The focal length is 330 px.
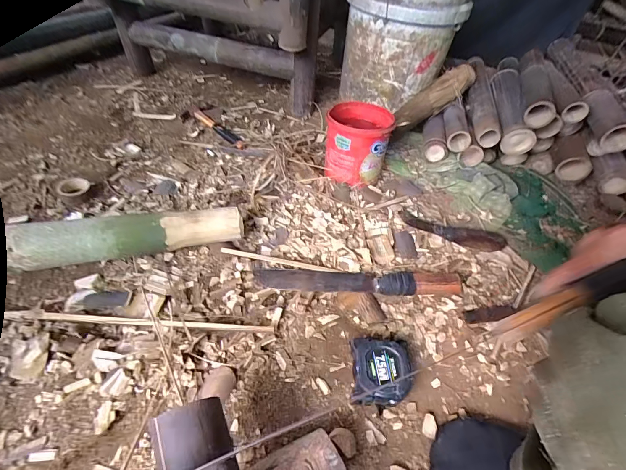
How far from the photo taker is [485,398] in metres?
0.469

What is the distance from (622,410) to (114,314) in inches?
21.84

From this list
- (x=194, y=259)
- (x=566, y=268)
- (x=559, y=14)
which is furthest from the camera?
(x=559, y=14)

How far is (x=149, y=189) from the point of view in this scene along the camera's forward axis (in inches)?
27.42

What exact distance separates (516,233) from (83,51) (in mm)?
1332

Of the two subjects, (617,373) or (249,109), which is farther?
(249,109)

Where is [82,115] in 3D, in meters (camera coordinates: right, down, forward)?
(-0.610, -0.315, 0.865)

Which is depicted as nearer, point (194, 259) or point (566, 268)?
point (566, 268)

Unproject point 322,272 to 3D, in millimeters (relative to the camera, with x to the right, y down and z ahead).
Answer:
(16, 65, 571)

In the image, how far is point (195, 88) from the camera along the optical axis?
3.448 feet

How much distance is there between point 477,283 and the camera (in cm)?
61.2

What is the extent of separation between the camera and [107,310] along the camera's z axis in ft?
1.609

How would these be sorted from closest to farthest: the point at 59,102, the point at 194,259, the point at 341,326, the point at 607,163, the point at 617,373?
the point at 617,373
the point at 341,326
the point at 194,259
the point at 607,163
the point at 59,102

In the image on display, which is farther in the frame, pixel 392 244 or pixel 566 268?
pixel 392 244

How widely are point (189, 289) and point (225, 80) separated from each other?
0.828 metres

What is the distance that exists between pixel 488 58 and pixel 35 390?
60.28 inches

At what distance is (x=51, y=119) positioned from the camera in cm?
85.0

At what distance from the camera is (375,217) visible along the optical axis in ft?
2.238

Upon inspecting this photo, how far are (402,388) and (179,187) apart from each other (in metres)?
0.574

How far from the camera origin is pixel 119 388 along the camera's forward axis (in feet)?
1.363

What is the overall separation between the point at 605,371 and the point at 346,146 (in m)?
0.589

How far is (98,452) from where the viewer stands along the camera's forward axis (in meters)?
0.380

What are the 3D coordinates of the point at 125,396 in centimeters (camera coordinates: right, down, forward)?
(-23.9, 20.5, 41.7)
